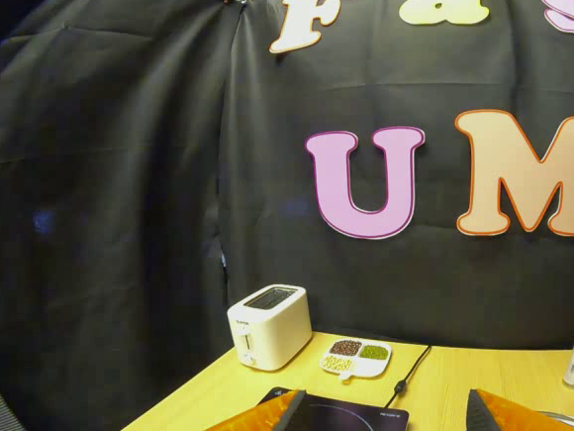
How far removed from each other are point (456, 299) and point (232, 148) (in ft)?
2.587

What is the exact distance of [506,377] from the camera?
0.461m

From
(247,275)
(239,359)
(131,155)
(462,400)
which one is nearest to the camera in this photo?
(462,400)

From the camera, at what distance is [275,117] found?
0.899 m

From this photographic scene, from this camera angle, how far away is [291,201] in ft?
2.869

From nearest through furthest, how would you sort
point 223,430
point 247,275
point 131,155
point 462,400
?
point 223,430 < point 462,400 < point 131,155 < point 247,275

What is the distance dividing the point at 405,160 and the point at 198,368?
3.026 ft

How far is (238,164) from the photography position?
93.8 cm

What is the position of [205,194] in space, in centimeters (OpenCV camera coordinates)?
(-25.8, -7.7, 96.8)

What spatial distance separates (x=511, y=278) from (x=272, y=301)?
0.571 metres

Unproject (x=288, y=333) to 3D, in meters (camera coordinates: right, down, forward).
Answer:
(-0.009, 0.309, 0.701)

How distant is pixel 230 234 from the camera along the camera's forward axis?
95.6cm

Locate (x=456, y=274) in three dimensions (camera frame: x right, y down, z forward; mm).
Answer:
(383, 151, 632)

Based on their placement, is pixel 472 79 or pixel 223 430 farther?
pixel 472 79

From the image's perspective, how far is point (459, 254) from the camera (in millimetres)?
624

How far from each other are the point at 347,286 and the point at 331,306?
3.56 inches

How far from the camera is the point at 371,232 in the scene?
2.444 feet

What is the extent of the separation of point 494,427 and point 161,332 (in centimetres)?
92.6

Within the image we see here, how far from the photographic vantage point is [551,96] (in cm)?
45.7

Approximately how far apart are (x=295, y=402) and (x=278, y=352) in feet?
1.932

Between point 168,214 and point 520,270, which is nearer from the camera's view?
point 520,270

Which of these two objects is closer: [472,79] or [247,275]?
[472,79]

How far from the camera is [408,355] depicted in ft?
2.121
